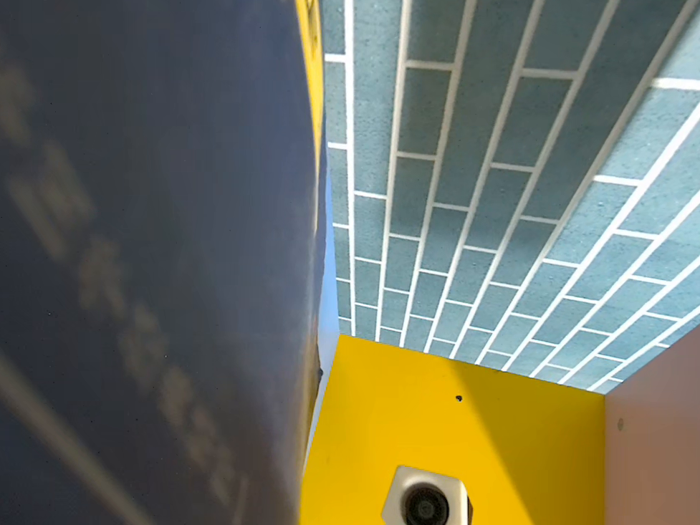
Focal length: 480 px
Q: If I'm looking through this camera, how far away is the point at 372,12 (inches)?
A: 14.1
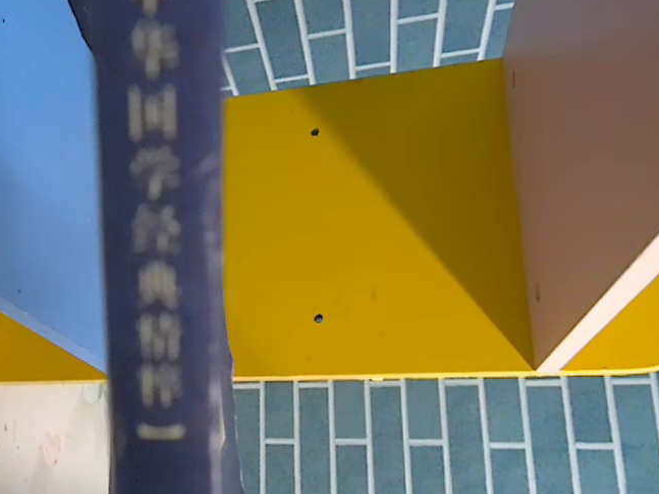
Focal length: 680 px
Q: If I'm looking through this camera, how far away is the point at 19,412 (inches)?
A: 21.8
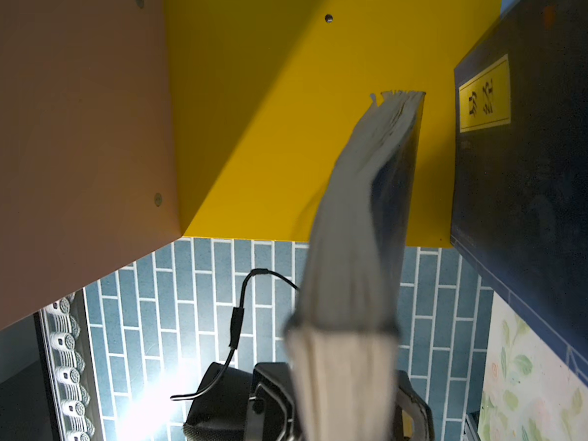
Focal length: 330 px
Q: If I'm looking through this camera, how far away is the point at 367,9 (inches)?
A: 9.6
